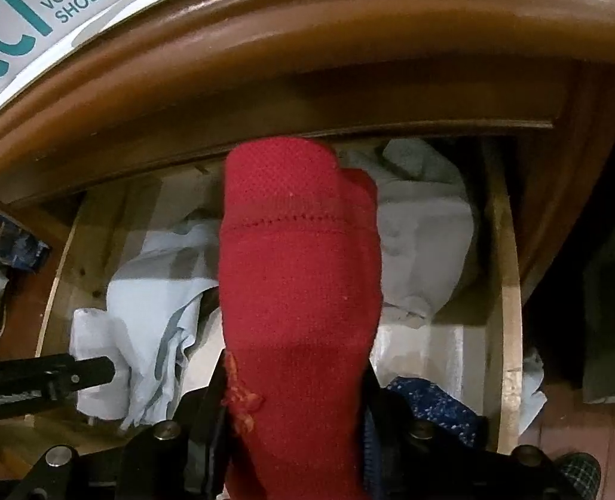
Q: What is the true 3D distance from the spot at pixel column 73, row 98 to the spot at pixel column 79, row 430?
[A] 0.29 m
[B] 0.94 m
[C] 0.52 m
A: A
Q: Work out how far the spot at pixel column 455, row 409 is from the camera's viewpoint.
[A] 0.12 m
[B] 0.18 m
[C] 0.06 m
[D] 0.08 m
A: B
Q: is the camera less than 0.1 m away from the spot at pixel column 79, row 430
[A] Yes
[B] No
A: B
Q: From this vantage point, how far off is the spot at pixel column 529, row 203?
[A] 0.17 m
[B] 0.26 m
A: A
Q: How far off is the spot at pixel column 46, row 286 from whoever took this picture?
[A] 0.82 m
[B] 0.20 m
[C] 0.51 m
[D] 0.32 m
A: A
